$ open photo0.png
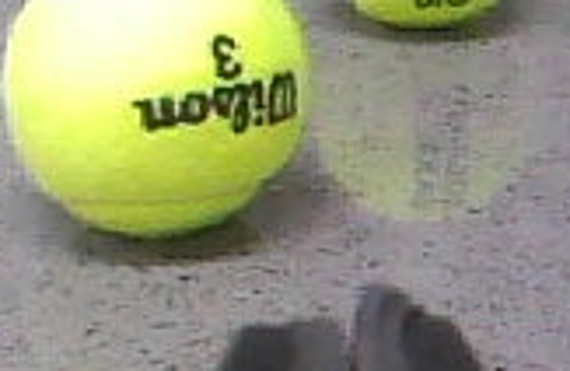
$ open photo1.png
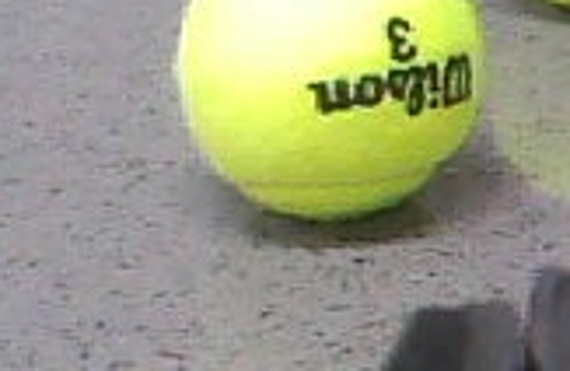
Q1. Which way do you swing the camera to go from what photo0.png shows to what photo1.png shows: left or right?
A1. left

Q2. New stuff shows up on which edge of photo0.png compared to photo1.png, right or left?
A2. right

